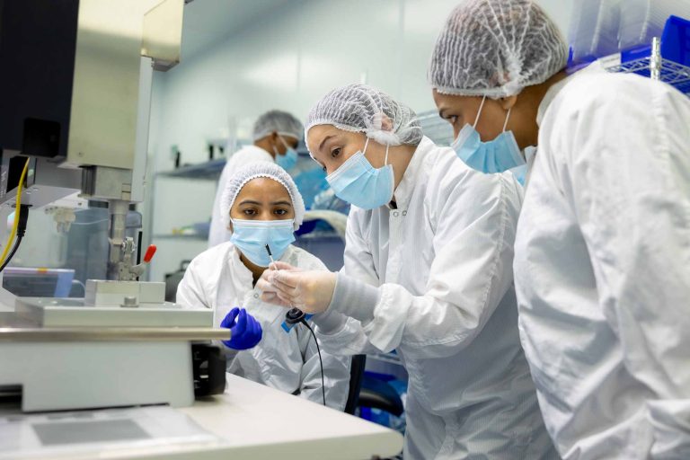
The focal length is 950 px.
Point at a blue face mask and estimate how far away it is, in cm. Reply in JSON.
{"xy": [488, 150], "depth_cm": 206.6}
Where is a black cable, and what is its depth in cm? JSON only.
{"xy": [320, 361], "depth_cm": 260.2}
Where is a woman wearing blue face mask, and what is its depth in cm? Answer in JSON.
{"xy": [238, 275], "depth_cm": 279.5}
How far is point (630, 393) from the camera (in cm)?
172.0
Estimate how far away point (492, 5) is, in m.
2.009
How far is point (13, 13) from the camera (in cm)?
175.7
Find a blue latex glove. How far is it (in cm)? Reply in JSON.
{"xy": [242, 329], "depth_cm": 214.6}
